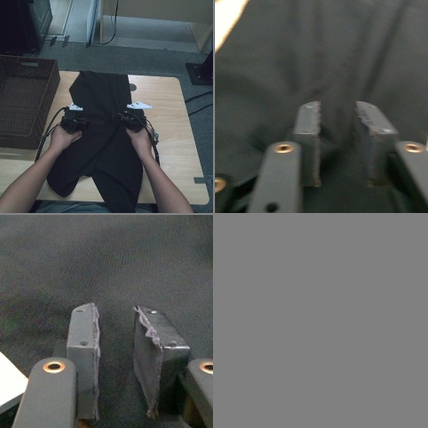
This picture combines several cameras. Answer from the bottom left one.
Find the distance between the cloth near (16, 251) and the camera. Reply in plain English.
Maybe 17.1 centimeters.
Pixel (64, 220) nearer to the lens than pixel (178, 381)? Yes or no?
No
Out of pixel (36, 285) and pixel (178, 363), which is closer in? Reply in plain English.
It's pixel (178, 363).
